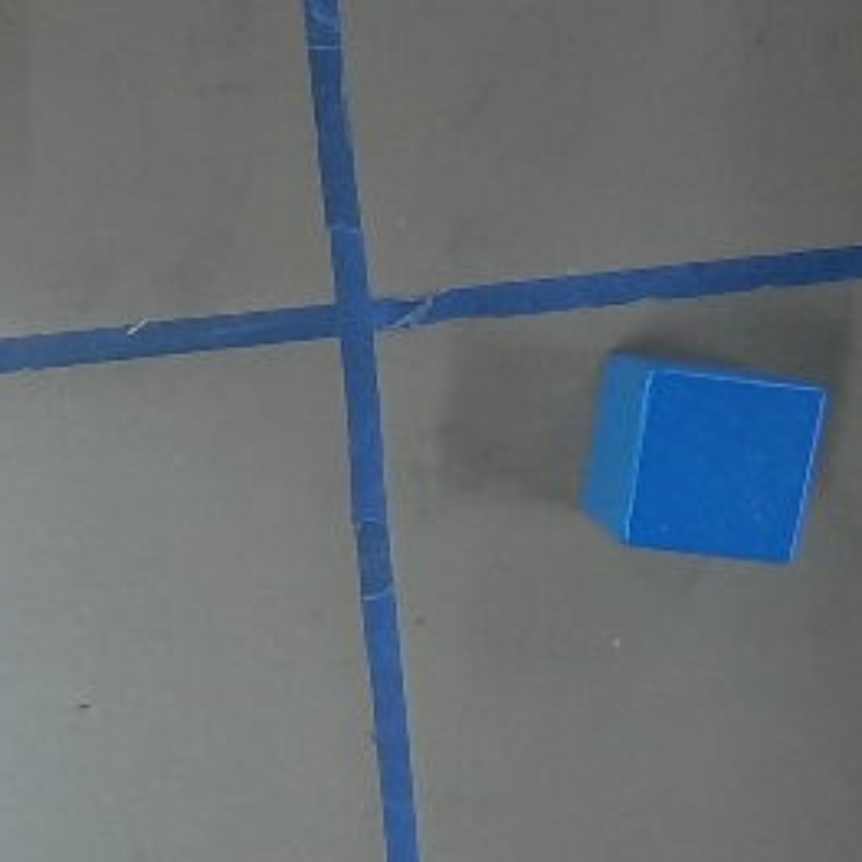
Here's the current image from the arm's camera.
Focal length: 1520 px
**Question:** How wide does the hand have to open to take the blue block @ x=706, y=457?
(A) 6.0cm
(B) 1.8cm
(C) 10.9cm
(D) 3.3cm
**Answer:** (A)

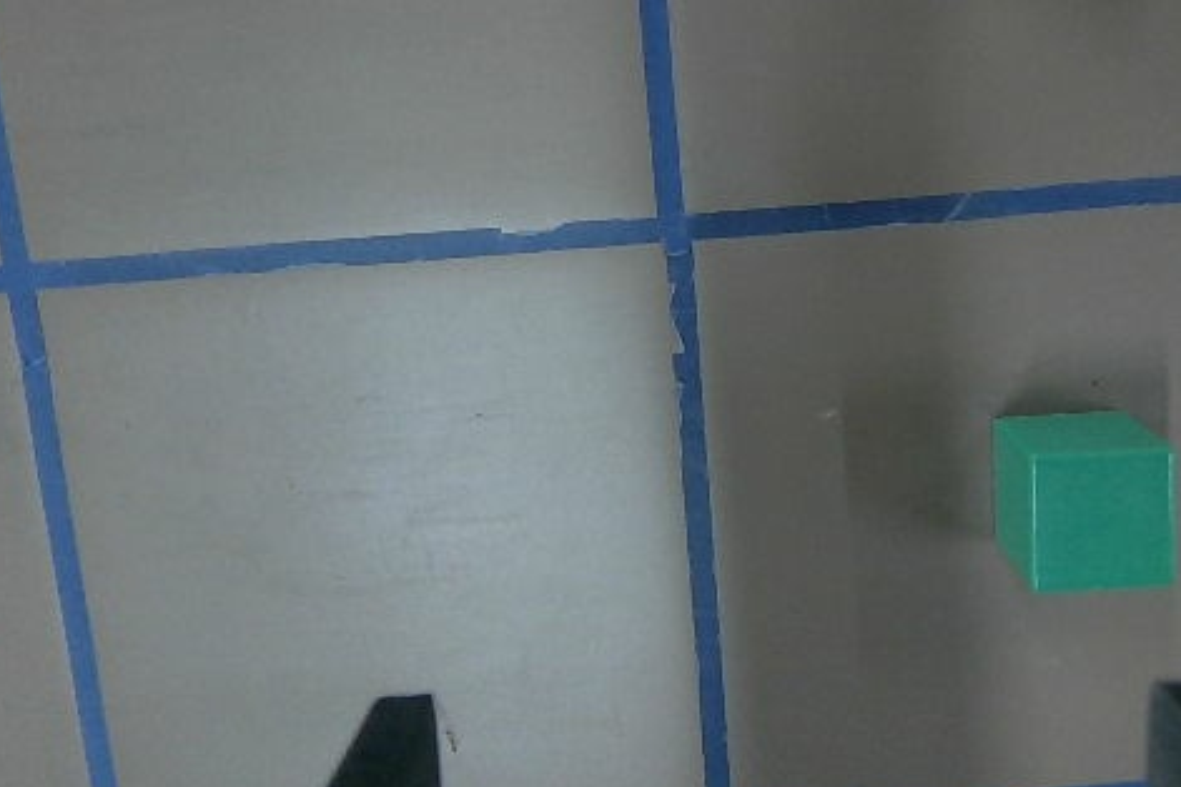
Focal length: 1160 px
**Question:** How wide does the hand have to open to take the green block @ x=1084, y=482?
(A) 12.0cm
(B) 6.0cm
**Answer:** (B)

